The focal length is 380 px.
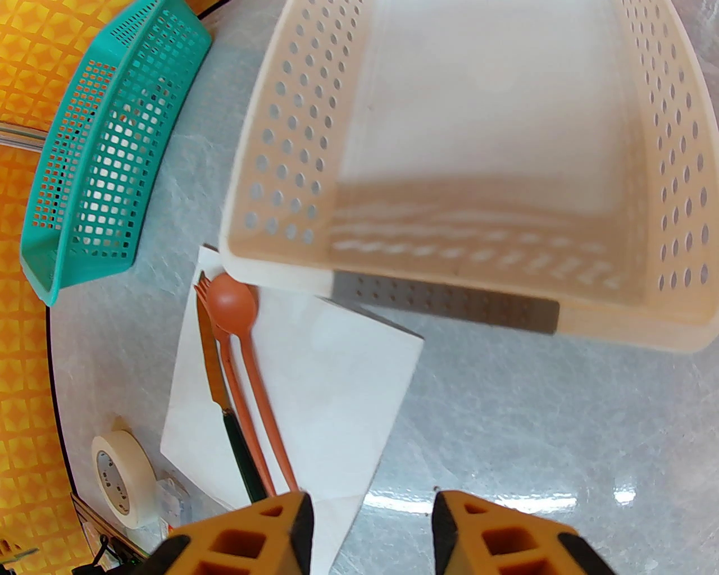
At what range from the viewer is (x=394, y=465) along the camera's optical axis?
21.2 centimetres

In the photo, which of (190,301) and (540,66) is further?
(190,301)

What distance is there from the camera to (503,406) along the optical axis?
0.613 feet

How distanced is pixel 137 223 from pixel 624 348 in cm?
41.4

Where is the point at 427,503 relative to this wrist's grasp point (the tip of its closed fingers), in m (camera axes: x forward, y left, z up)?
(0.113, -0.036, -0.068)

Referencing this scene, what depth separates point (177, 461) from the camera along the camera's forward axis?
0.303m

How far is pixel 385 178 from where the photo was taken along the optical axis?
0.713ft

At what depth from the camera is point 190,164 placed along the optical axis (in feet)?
0.990

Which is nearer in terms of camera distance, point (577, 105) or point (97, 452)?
point (577, 105)

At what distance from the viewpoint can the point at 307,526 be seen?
0.081 metres

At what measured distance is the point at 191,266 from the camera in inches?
11.53

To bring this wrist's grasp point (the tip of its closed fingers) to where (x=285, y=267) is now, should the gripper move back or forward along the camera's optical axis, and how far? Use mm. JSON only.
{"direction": "forward", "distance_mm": 56}

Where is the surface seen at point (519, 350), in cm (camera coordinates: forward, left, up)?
(18.4, -8.1, -2.2)

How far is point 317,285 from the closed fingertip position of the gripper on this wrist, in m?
0.078

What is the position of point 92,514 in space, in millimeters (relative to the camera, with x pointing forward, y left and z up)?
(441, 481, -363)

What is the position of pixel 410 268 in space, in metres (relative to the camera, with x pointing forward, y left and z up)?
(0.210, -0.026, 0.023)

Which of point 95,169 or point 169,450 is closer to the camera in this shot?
point 95,169

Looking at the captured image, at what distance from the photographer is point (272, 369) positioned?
0.821ft

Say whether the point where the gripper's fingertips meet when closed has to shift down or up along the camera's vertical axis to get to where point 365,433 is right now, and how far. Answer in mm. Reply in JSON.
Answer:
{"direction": "down", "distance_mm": 26}

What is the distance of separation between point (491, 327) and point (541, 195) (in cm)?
7.7

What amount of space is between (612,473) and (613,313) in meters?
0.124

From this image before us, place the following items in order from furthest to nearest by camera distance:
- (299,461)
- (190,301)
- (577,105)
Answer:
(190,301) > (299,461) > (577,105)

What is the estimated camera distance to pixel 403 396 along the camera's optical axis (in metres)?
0.211

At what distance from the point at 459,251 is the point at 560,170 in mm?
75

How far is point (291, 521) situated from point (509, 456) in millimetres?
152

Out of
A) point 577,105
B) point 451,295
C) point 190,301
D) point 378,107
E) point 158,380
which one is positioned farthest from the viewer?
point 158,380

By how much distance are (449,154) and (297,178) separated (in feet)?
0.285
